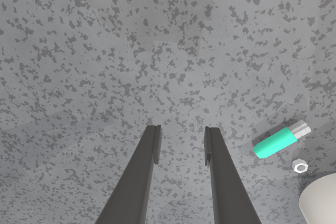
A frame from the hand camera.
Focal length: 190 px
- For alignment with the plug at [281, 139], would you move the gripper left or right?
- The answer is right.
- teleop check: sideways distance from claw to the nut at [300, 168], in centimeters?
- From here, 12.5 centimeters right.
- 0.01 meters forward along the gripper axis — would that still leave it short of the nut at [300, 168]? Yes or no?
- yes
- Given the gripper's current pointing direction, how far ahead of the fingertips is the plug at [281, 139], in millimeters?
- It's 36 millimeters.
